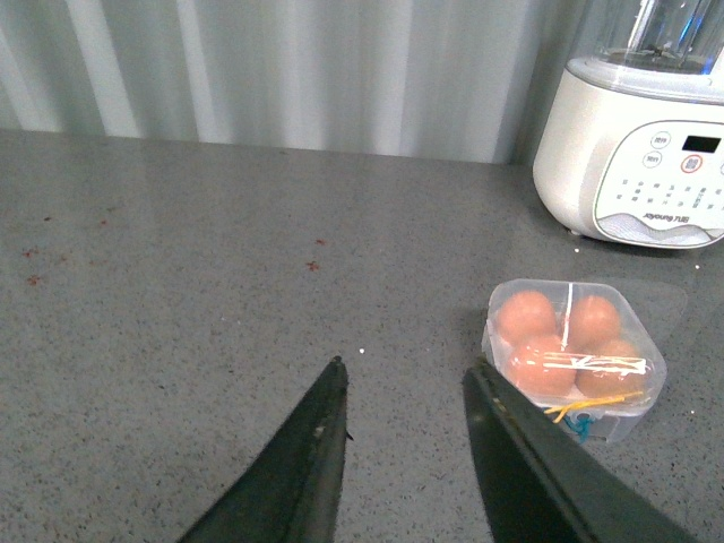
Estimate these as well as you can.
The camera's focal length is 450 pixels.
Looking through the camera, point (432,473) is about 270 mm away.
Of point (140,294) and point (173,110), the more remote from the camera is point (173,110).
Comparing point (598,405) with point (425,35), the object at greater depth is point (425,35).
Between point (511,127) and point (637,157), the more distant from the lens is point (511,127).
